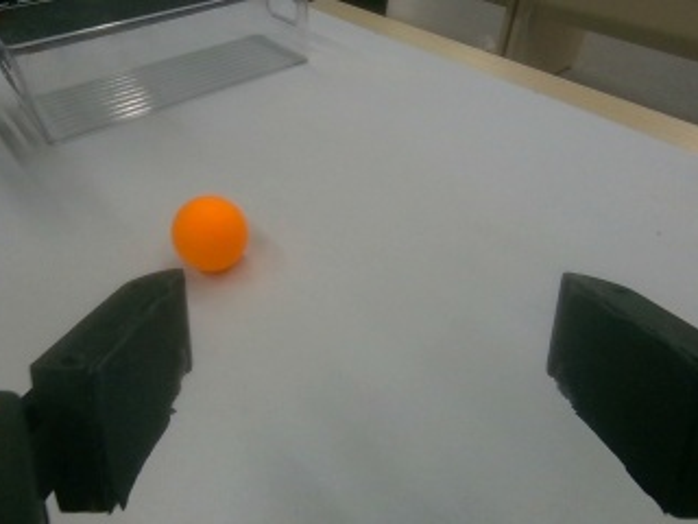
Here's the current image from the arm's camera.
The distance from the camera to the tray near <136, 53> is 35.6 cm.
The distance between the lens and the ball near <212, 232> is 23.7 cm.
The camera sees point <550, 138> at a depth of 37.9 cm.
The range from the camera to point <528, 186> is 33.2 cm.
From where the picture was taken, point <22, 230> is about 28.1 cm away.
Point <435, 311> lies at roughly 25.0 cm from the camera.
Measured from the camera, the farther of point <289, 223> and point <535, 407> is point <289, 223>.
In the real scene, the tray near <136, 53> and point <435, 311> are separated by 29.9 cm, point to point.
